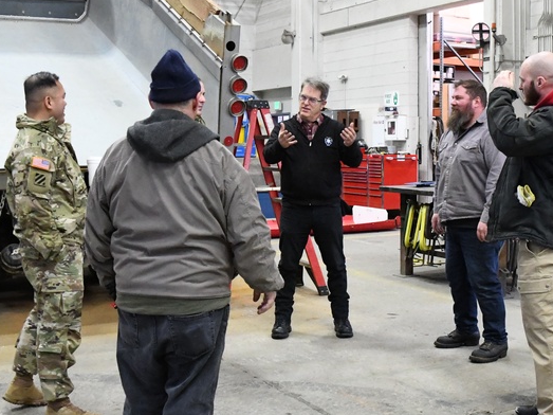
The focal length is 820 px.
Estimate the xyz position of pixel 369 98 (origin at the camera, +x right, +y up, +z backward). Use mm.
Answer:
(1557, 1810, -13605)

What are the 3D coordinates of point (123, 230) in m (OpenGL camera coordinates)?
(-0.51, -0.08, -2.78)

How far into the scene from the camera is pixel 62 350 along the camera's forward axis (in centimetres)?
359

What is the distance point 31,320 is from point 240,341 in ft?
5.53

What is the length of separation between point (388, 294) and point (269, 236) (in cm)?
403

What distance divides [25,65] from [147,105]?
946 mm

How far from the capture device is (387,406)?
380 cm

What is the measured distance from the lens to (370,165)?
473 inches

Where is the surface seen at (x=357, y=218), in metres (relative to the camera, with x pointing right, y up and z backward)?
(1.10, -0.15, -10.99)

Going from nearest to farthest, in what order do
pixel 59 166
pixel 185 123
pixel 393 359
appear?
1. pixel 185 123
2. pixel 59 166
3. pixel 393 359

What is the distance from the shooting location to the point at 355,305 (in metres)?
6.18

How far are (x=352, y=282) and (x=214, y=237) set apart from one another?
4.59 meters

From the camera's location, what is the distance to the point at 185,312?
8.78ft

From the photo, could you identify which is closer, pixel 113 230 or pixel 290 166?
pixel 113 230

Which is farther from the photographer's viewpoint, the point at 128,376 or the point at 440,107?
the point at 440,107

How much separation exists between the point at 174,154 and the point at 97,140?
304cm

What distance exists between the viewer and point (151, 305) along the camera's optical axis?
269cm

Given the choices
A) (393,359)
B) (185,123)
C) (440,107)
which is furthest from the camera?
(440,107)

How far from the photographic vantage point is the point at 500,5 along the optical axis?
10187 mm

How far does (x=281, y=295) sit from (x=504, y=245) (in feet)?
7.37

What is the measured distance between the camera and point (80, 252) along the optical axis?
370cm

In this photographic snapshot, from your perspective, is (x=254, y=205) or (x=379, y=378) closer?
(x=254, y=205)

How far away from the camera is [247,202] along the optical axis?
2.73m
